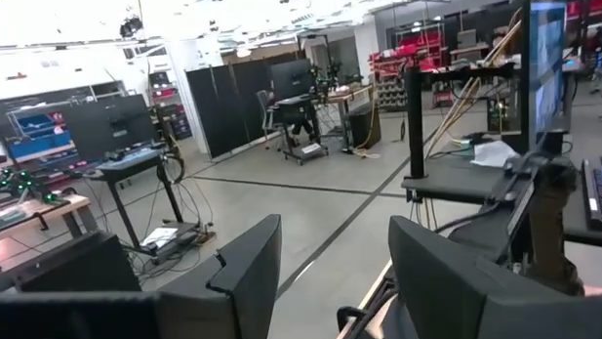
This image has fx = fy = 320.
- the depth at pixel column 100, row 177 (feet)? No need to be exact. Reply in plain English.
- Around 9 ft.
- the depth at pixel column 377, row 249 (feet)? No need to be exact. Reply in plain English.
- Around 9 ft.
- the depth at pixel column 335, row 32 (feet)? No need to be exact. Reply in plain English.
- Around 19 ft.
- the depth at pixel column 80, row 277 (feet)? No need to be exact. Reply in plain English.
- Around 7 ft.
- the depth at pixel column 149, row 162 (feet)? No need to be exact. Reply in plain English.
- Around 10 ft.
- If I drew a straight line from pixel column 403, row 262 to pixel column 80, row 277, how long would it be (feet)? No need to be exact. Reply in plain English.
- It's about 9 ft.
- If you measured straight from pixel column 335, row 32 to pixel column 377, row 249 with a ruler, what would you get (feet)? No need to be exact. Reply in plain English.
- 14 ft or so.
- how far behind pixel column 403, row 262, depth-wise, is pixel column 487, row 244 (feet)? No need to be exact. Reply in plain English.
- Approximately 1 ft.
